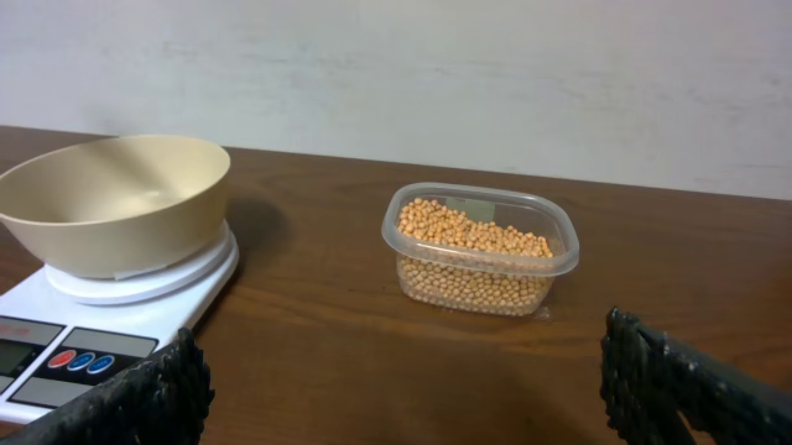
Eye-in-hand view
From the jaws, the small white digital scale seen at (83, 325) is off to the left as seen in the photo.
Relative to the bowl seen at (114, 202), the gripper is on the right.
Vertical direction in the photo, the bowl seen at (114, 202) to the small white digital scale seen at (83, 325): down.
